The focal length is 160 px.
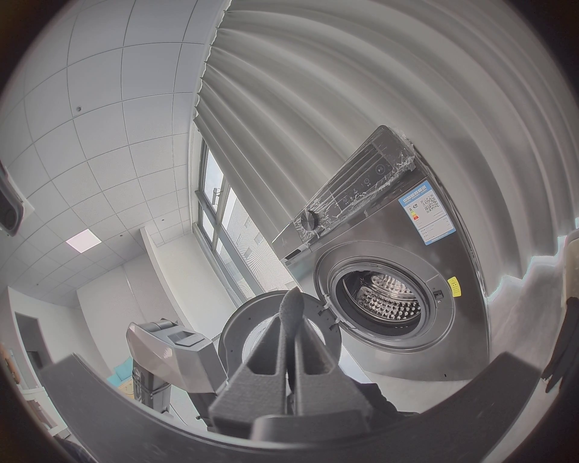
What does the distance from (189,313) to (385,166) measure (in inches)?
160.36

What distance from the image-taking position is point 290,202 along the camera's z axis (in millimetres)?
1062

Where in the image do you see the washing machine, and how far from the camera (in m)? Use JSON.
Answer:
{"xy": [391, 241], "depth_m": 0.307}

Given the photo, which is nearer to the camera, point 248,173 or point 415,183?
point 415,183

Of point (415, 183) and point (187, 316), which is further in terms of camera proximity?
point (187, 316)

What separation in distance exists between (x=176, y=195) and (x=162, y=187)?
0.399m

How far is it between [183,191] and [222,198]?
109.5 cm

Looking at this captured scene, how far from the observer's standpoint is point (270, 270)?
2.278 m

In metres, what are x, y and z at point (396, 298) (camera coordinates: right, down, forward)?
(0.441, 0.279, 0.539)

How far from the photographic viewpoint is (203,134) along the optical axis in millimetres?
1521

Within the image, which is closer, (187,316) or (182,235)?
(187,316)

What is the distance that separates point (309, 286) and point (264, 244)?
5.167ft

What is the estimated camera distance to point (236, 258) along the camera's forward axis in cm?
276.9

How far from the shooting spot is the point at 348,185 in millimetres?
326

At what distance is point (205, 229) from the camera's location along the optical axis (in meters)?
3.637

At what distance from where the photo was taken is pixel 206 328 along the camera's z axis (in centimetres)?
290.8

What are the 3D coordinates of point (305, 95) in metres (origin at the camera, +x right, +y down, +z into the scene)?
(0.084, -0.742, 0.683)

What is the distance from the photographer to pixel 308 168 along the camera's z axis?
0.907 metres
